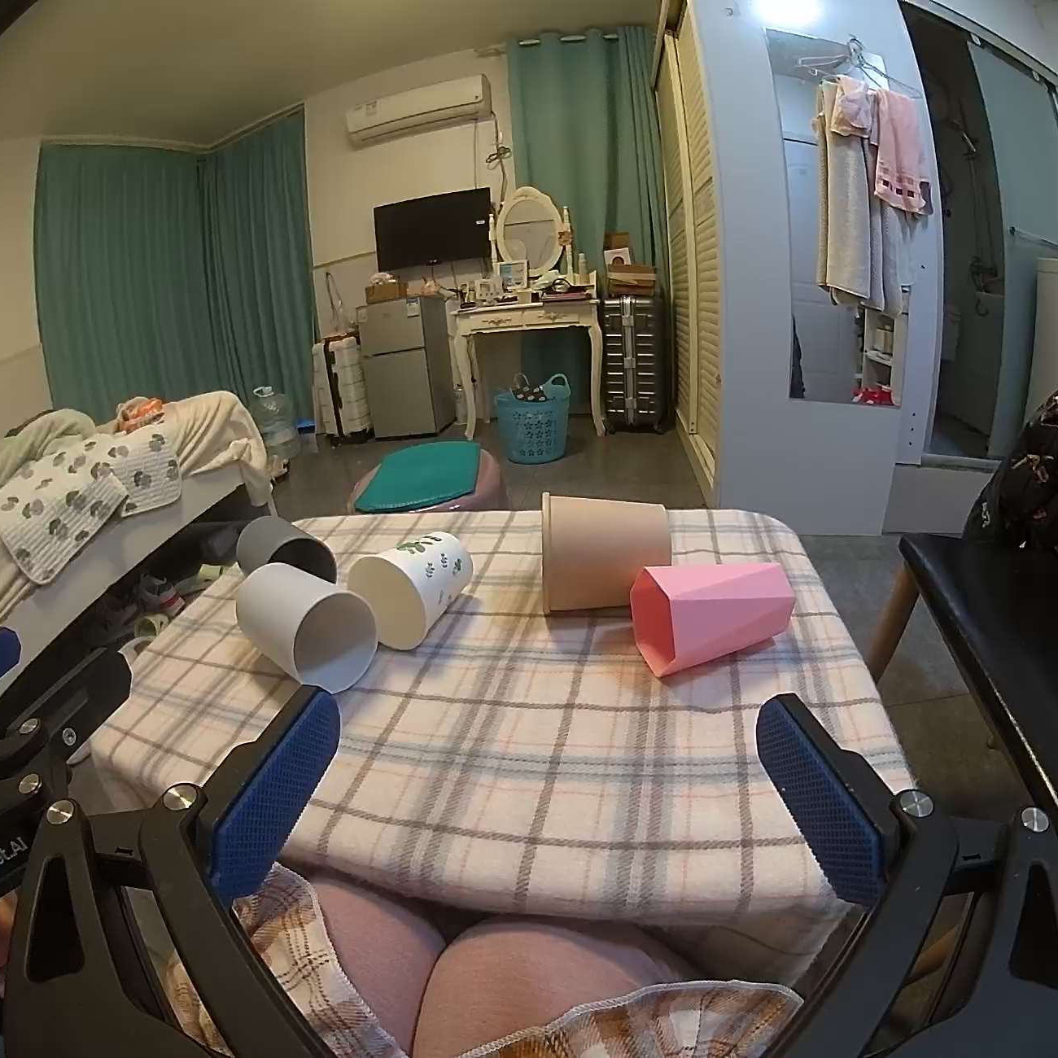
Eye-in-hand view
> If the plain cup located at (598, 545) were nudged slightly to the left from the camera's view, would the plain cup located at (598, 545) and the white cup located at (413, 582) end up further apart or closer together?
Closer together.
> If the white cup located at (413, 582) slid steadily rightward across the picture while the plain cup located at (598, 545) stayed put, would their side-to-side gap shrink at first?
Yes.
